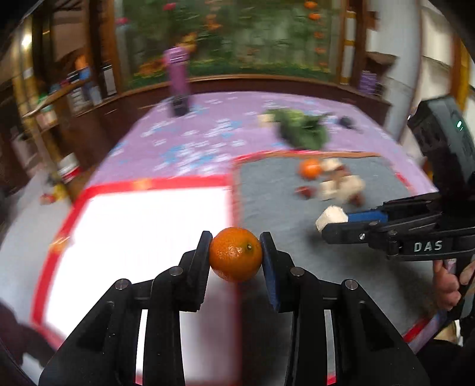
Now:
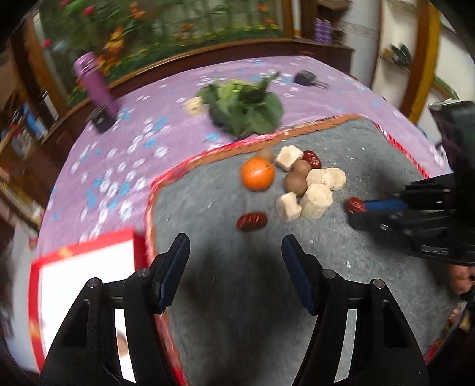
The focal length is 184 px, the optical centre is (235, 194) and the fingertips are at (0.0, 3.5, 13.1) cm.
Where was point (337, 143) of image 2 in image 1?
[359, 168]
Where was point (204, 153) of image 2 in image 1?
[275, 150]
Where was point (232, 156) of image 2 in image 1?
[291, 158]
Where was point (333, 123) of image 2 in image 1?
[359, 155]
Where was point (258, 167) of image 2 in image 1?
[311, 164]
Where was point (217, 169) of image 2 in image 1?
[281, 162]
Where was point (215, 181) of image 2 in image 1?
[280, 168]
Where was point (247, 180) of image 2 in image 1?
[301, 171]
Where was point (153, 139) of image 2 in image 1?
[230, 133]
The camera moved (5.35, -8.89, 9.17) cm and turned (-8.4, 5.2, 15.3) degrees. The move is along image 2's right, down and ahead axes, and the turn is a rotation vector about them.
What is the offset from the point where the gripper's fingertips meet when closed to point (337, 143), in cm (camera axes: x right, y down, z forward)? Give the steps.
Match in image 1: (359, 168)
Lens distortion: too large to triangulate
Estimated depth ≈ 23.2 cm
Right of the camera ≈ 15.0 cm
Down from the camera ≈ -7.5 cm
From the fingertips = (right, down, depth) - fingertips = (15.0, -7.5, 23.2) - (0.0, 3.5, 13.1) = (15.0, -11.0, 10.1) cm
Between the fingers? no
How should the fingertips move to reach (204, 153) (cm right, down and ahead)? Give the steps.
Match in image 1: (275, 150)
Lens distortion: small
With the camera's turn undone = (275, 150) rotated by (8.4, -5.2, -15.3) degrees = (242, 114)
Shift in y = 114 - 153 = -39 px
Pixels from centre = 114 - 194 = -80 px
Depth = (focal length * move down - pixels from centre * move ahead) / shift = (184 * (-8.89) - (-80) * 9.17) / (-39) = (-1635.76 - (-733.6)) / (-39) = -902.16 / (-39) = 23.1 cm
Right of the camera ≈ -4.0 cm
Down from the camera ≈ -5.3 cm
From the fingertips = (right, down, depth) - fingertips = (-4.0, -5.3, 23.1) - (0.0, 3.5, 13.1) = (-4.0, -8.8, 10.0) cm
Between the fingers? no
